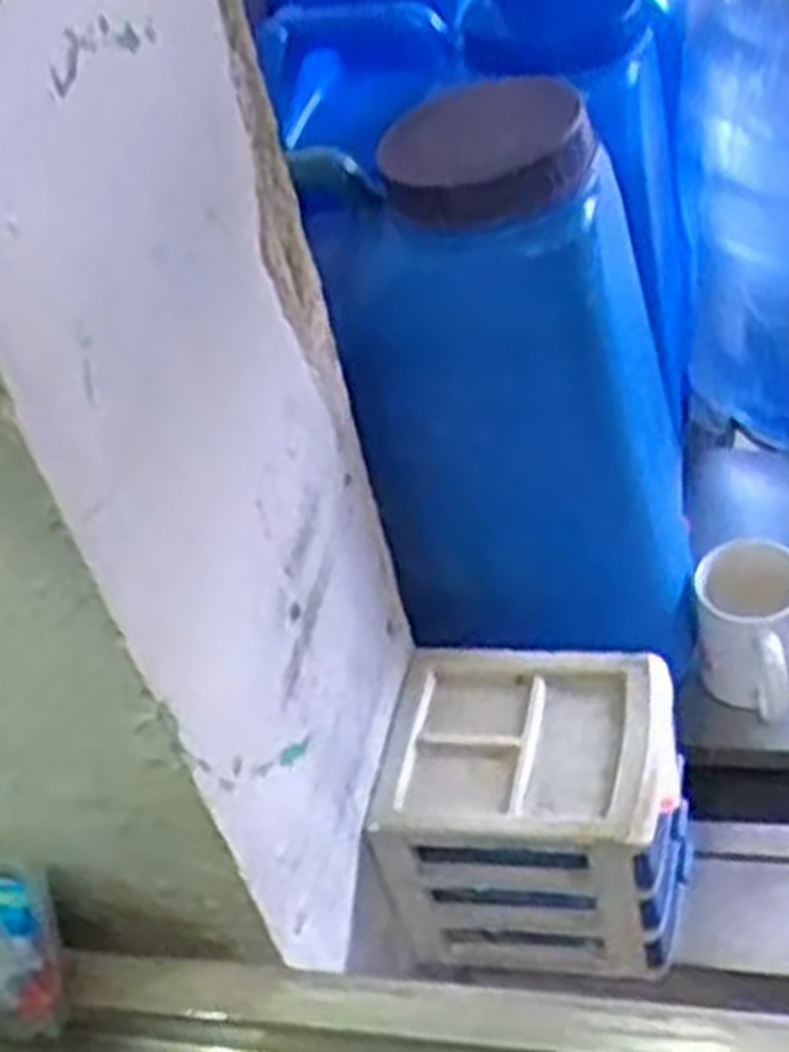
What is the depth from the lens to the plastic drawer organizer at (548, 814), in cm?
82.6
